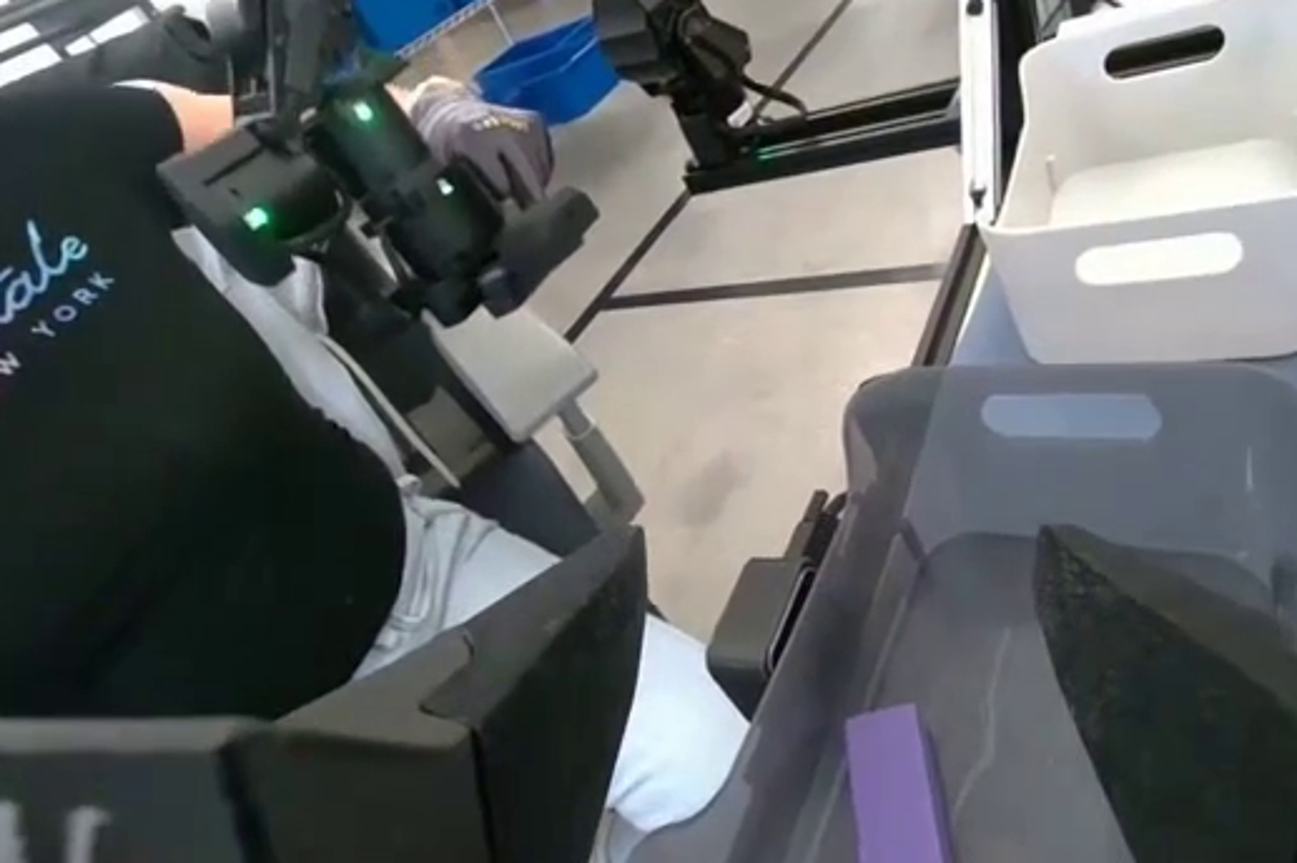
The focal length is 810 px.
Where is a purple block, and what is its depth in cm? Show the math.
Pixel: (899, 771)
Edge pixels: (852, 792), (937, 783)
Size in the image = sqrt((937 - 852)**2 + (792 - 783)**2) = 85 px
True size ~ 2.7 cm
Depth = focal length * true size / size in the image = 810 * 2.7 / 85 = 25.7 cm
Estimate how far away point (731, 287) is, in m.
2.287
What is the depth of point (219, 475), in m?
0.484
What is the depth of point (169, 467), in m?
0.457
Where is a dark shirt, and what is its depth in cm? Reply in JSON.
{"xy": [126, 465], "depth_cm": 43.8}
